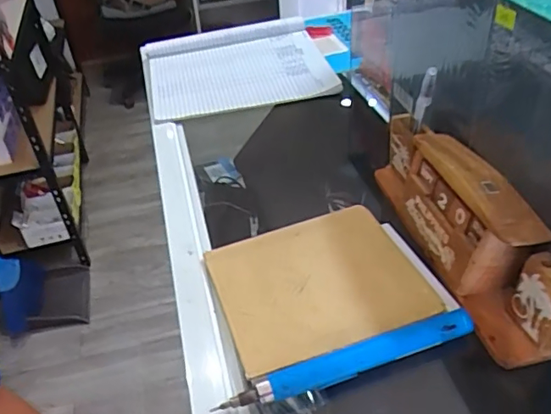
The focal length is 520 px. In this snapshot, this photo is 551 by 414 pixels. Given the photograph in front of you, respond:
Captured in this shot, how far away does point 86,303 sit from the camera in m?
1.814

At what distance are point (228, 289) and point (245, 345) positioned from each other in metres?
0.050

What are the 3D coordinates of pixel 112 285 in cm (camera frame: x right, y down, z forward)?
(-59.1, 28.4, 184.5)

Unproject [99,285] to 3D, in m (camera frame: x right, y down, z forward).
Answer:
(-0.636, 0.284, 1.840)

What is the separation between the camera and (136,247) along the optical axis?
189.5 centimetres

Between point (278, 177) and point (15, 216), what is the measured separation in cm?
114.0

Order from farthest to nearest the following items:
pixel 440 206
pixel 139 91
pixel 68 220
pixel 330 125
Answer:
pixel 139 91, pixel 68 220, pixel 330 125, pixel 440 206

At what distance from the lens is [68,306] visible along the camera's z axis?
5.896 feet

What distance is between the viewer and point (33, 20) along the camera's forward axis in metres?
1.728

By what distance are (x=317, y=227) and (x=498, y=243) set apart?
0.151 meters

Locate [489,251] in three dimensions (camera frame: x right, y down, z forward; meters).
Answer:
(0.153, 0.032, 0.375)

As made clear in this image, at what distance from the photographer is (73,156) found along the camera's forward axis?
197.0 cm

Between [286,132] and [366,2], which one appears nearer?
[366,2]

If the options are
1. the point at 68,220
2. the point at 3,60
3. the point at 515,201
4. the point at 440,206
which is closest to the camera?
the point at 515,201

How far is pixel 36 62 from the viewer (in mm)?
1710

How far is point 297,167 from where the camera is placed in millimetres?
865

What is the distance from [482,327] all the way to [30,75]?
68.47 inches

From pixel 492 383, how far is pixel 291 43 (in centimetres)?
53.2

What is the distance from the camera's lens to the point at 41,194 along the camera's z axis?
1843 millimetres

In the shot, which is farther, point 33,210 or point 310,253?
point 33,210

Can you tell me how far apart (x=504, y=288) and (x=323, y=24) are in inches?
22.38

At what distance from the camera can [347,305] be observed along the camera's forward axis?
0.401 metres
